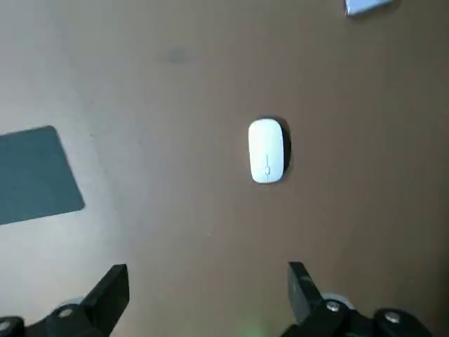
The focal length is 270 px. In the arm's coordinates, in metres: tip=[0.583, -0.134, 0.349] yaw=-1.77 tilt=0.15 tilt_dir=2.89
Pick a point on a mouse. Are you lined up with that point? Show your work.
Mouse: pixel (265, 138)
Spot straight below the gripper: (222, 149)
Offset right in the image ≈ 0.074 m
Offset up in the image ≈ 0.022 m
Image right, in the arm's axes = (cos(yaw), sin(yaw)) = (cos(-1.77), sin(-1.77)) = (-0.198, -0.980)
Image up, in the arm's axes = (-sin(yaw), cos(yaw)) = (0.980, -0.198)
Move = offset right * image right + offset up * image up = 0.074 * (-0.198, -0.980) + 0.022 * (0.980, -0.198) = (0.007, -0.077) m
New position = tip + move = (0.583, -0.134) + (0.007, -0.077) = (0.590, -0.211) m
Distance to move = sqrt(0.007^2 + (-0.077)^2) = 0.077 m
Lined up (within 0.02 m)? 0.077 >= 0.02, so no
